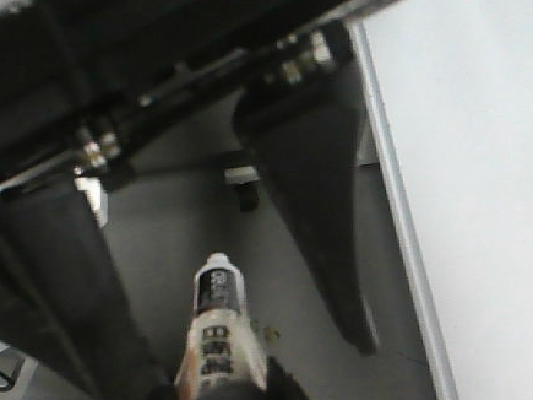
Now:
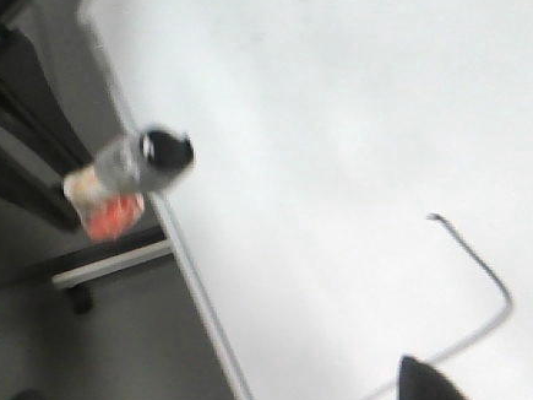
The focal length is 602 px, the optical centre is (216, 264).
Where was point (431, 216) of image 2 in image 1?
out of view
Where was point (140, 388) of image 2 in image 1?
[292, 299]
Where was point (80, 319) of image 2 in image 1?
[244, 216]
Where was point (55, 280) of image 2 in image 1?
[228, 174]
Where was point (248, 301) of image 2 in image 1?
[477, 277]
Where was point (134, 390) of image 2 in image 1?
[286, 300]
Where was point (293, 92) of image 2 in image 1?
out of view
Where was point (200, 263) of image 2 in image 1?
[421, 215]
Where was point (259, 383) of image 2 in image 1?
[469, 373]
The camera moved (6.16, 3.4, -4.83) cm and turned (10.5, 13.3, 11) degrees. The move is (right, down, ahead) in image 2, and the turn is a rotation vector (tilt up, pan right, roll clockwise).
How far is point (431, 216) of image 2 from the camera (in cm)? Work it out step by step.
Match in image 1: out of view, so can't triangulate
Depth by eye ~ 37.3 cm
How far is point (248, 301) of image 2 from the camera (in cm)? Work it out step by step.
Match in image 1: (477, 277)
Lens distortion: small
Corrected for the turn = (477, 277) rotated by (-10.5, -13.3, -11) degrees = (335, 349)
Disparity in x = 335 - 248 = 87 px
Pixels from centre = 335 - 216 = 119 px
Depth = (focal length * move right - pixels from centre * move ahead) / disparity = (602 * 6.16 - 119 * (-4.83)) / 87 = (3708.32 - (-574.77)) / 87 = 4283.09 / 87 = 49.2 cm
